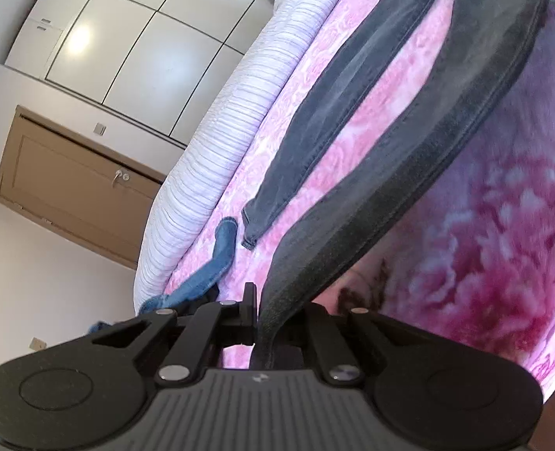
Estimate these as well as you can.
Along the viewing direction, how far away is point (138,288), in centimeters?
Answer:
Roughly 97.6 centimeters from the viewpoint.
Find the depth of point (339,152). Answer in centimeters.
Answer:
Its depth is about 41.6 centimeters.
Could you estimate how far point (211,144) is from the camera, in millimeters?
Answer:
It's about 853 millimeters away.
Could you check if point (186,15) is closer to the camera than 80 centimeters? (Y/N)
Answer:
N.
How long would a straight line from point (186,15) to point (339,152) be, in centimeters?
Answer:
That's roughly 217.5 centimeters.
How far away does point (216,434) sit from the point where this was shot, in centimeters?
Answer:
I'd estimate 4.3 centimeters.
